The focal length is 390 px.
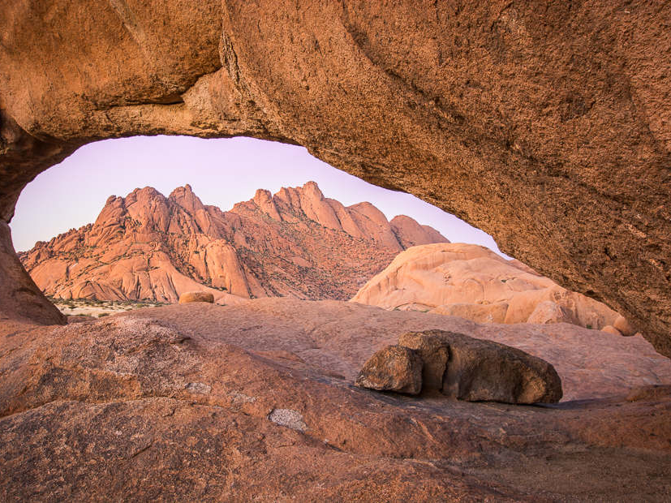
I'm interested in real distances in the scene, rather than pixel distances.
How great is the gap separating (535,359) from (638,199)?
428cm

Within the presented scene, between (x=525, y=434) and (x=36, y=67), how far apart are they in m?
8.14

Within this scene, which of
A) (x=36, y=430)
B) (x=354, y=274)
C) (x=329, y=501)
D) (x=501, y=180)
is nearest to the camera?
(x=329, y=501)

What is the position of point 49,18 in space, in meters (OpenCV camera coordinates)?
(-3.92, -3.19, 5.24)

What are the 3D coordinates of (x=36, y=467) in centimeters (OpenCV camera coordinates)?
(-186, 135, 238)

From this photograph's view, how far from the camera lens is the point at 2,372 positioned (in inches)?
141

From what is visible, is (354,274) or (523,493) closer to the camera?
(523,493)

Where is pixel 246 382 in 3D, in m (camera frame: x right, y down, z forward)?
(-0.83, 1.22, 3.60)

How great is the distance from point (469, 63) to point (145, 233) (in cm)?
5517

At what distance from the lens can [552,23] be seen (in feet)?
7.68

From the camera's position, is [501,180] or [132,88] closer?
[501,180]

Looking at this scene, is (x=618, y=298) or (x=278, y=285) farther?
(x=278, y=285)

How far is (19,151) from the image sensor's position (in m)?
7.15

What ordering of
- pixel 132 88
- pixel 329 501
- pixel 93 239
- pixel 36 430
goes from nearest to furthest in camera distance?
pixel 329 501, pixel 36 430, pixel 132 88, pixel 93 239

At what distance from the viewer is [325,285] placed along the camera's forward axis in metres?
61.1

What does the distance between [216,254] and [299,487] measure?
48.6 m

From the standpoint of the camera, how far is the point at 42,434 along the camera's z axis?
2.66m

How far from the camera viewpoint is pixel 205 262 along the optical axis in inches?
1899

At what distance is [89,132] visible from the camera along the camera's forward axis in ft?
20.5

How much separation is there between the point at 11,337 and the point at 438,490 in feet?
18.1

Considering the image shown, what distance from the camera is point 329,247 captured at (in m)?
78.1

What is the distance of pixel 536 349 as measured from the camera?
384 inches

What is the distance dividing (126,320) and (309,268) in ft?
204
